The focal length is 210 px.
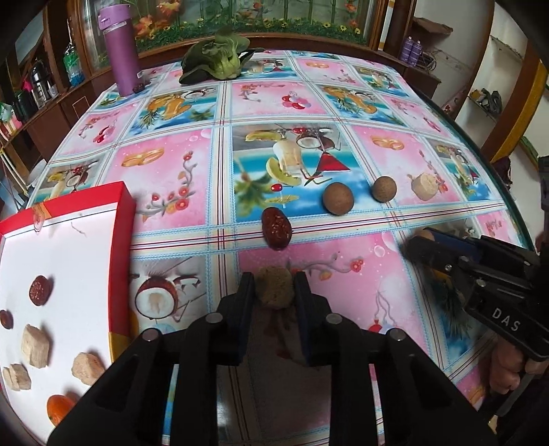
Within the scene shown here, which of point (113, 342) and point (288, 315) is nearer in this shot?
point (113, 342)

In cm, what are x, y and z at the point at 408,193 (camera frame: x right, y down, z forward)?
(13.9, -3.3, 18.0)

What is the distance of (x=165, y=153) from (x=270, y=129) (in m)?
0.116

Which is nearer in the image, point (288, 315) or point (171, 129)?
point (288, 315)

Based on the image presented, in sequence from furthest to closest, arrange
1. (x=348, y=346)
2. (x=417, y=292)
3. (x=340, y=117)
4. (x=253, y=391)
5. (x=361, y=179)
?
(x=340, y=117), (x=361, y=179), (x=417, y=292), (x=253, y=391), (x=348, y=346)

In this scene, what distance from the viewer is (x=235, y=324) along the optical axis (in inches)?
3.03

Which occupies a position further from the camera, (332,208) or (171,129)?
(171,129)

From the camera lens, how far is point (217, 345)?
2.62 inches

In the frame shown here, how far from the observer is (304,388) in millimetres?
95

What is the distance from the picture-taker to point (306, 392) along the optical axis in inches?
3.66

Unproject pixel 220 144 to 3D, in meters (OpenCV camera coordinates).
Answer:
(-0.053, -0.082, 0.197)

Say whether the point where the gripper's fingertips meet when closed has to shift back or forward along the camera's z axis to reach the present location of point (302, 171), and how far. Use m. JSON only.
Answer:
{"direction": "forward", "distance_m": 0.052}

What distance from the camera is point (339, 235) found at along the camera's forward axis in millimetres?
150

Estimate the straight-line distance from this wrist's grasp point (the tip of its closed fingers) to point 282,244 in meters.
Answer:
0.024

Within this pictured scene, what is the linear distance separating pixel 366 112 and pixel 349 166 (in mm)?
152

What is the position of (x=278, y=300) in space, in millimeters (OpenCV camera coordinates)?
(3, 40, 110)

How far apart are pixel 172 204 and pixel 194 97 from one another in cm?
21.0

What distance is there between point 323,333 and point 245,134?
0.656 feet

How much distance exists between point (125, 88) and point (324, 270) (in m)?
0.478

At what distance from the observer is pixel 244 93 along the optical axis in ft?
0.873

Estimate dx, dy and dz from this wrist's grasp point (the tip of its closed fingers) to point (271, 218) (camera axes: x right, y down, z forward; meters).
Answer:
(0.000, -0.040, 0.008)

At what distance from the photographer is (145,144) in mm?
198

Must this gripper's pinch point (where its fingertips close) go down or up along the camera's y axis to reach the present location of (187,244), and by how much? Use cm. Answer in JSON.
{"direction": "up", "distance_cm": 2.2}

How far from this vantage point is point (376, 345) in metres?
0.065

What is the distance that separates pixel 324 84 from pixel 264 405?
0.434 m

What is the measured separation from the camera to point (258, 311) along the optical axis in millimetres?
119

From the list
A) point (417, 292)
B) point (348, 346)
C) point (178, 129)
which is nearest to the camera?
point (348, 346)
